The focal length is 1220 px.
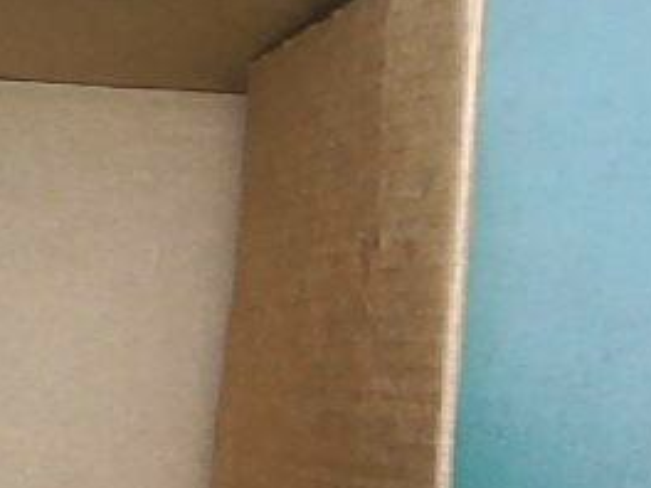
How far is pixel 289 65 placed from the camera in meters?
0.27

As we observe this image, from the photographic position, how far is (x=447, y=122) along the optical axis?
0.672ft

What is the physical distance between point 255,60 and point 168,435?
8.8 centimetres

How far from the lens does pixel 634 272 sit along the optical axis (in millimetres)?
300

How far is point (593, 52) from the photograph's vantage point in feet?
1.01

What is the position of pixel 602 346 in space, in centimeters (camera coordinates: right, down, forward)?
(6.9, 2.5, 29.7)

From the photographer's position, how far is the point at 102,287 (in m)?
0.29

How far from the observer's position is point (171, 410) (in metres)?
0.28

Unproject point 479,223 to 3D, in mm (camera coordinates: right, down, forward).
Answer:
(39, -5, 304)

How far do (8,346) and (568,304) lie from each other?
13.4 centimetres

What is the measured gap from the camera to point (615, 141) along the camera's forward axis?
1.001ft

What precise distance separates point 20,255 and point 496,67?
4.93 inches

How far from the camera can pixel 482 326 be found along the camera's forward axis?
0.30 metres

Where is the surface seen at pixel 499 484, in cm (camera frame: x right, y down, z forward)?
(4.2, 5.9, 29.4)

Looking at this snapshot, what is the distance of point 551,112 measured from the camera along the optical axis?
30.7 cm
